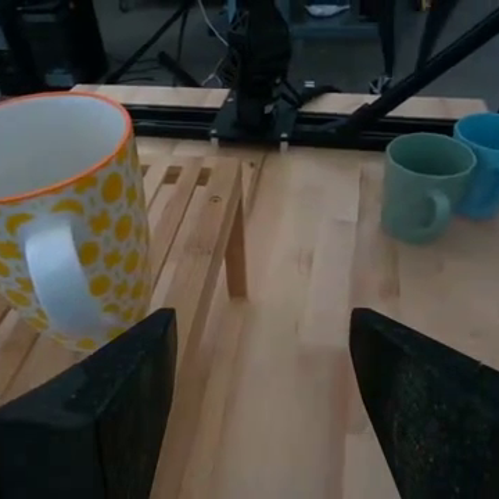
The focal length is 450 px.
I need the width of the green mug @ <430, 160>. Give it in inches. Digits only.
3.1

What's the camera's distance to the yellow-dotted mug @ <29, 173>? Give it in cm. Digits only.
21.1

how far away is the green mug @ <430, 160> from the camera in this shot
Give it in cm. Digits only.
49.7

